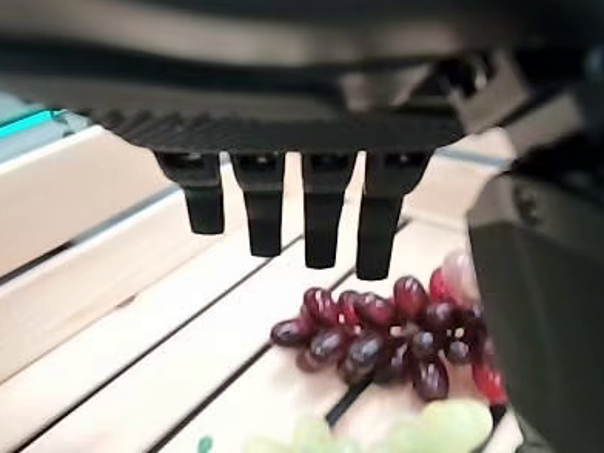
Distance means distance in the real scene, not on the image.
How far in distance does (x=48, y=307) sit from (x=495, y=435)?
10.15 inches

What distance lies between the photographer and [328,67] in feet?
0.18

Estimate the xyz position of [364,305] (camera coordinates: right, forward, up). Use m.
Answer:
(0.035, 0.258, -0.044)

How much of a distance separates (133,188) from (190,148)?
0.791 ft

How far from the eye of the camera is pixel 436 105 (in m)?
0.07

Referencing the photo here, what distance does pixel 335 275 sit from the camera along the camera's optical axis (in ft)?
1.02

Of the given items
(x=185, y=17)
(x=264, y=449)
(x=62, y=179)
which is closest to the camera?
(x=185, y=17)

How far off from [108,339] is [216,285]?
0.08 meters

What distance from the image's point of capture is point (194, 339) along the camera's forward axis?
27.6cm

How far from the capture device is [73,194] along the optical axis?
287mm

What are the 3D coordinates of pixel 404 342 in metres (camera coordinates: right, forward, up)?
(0.055, 0.246, -0.062)

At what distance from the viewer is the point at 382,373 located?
0.24 meters

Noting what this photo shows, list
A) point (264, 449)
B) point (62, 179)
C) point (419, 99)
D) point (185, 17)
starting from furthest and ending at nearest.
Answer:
point (62, 179) → point (264, 449) → point (419, 99) → point (185, 17)

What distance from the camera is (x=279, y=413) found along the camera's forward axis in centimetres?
23.1

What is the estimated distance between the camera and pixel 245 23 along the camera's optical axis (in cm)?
5.1

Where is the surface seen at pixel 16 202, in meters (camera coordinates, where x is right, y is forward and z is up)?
(-0.162, 0.267, 0.013)

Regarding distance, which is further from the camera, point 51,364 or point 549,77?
point 51,364

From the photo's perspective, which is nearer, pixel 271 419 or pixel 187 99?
pixel 187 99

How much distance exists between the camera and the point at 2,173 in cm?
26.2

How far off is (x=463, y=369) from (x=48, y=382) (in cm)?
23.3

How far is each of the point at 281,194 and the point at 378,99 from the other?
0.07m

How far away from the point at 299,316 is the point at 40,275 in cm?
15.6

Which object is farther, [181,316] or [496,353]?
[181,316]
